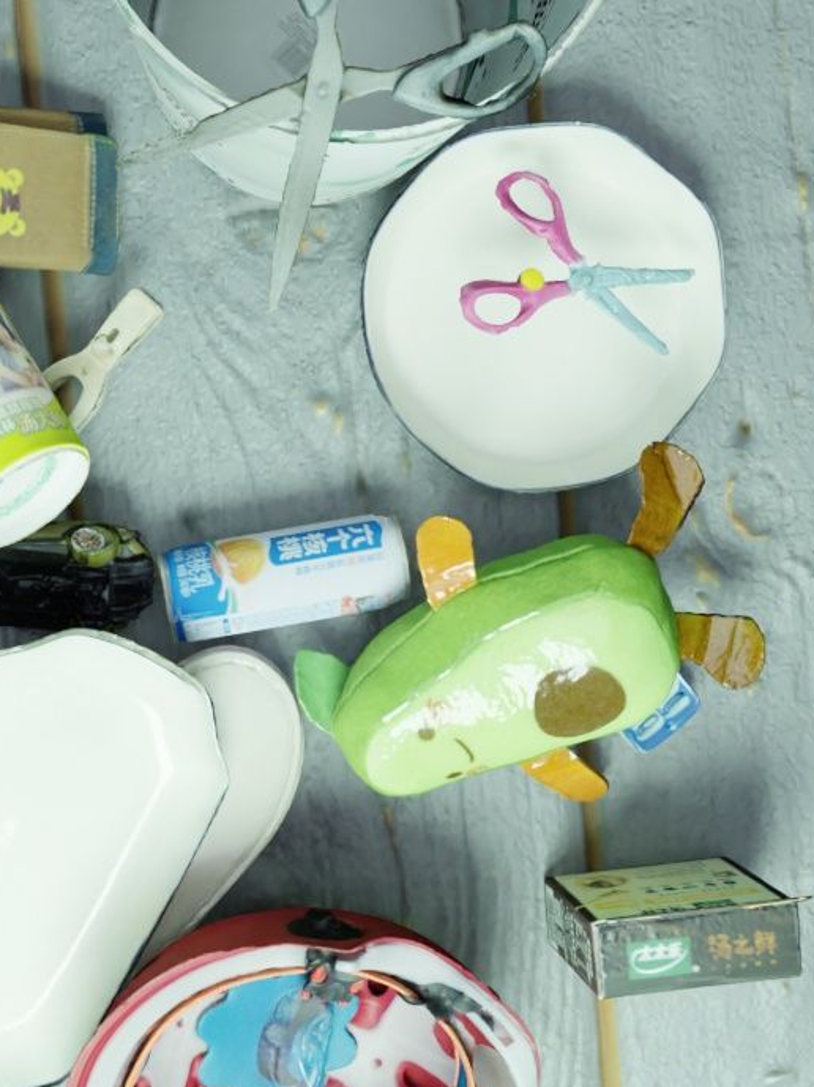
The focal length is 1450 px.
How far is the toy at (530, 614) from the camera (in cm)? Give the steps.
Opposite edges: (354, 771), (755, 620)
Actual size across the view ≈ 22.9 cm
Size in the image = √((755 − 354)² + (771 − 620)²) = 428 px
Depth = focal length × actual size / size in the image = 1450 × 22.9 / 428 = 77.6 cm
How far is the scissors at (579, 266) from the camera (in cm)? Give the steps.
Opposite edges: (463, 286), (668, 352)
Actual size across the view ≈ 11.7 cm
Size in the image = √((668 − 463)² + (352 − 286)²) = 215 px
Depth = focal length × actual size / size in the image = 1450 × 11.7 / 215 = 78.9 cm
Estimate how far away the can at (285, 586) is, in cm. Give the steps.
Opposite edges: (165, 599), (408, 555)
Actual size across the view ≈ 13.7 cm
Size in the image = √((408 − 165)² + (599 − 555)²) = 247 px
Depth = focal length × actual size / size in the image = 1450 × 13.7 / 247 = 80.4 cm
